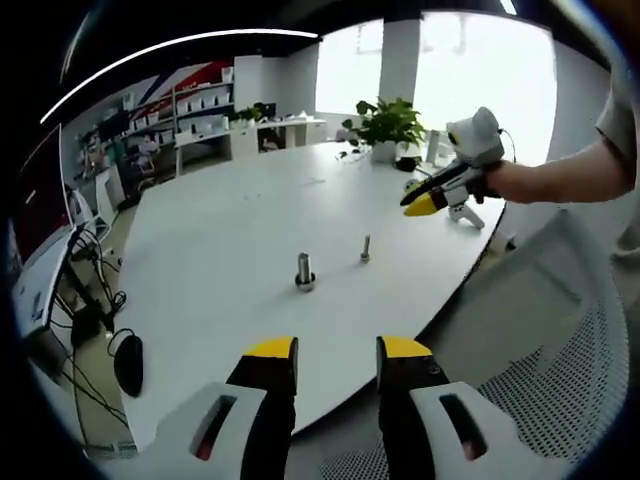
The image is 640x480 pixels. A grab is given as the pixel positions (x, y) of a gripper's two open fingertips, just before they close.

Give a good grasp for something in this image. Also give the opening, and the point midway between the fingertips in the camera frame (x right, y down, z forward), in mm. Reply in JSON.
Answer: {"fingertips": [[289, 274], [319, 267]], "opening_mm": 51, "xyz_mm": [-50, 44, 346]}

